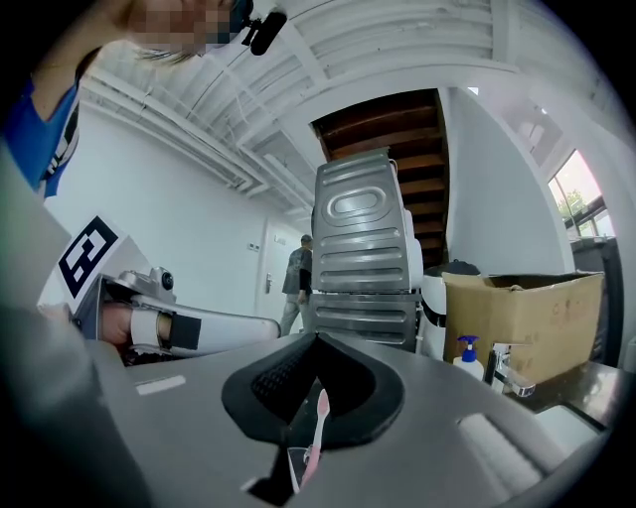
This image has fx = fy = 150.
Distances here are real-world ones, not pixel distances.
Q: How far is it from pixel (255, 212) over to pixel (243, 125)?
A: 1.26 meters
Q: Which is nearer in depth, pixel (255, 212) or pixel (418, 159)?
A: Pixel (418, 159)
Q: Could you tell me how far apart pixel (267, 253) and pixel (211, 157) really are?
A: 1.59 meters
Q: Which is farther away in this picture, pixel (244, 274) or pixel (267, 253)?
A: Pixel (267, 253)
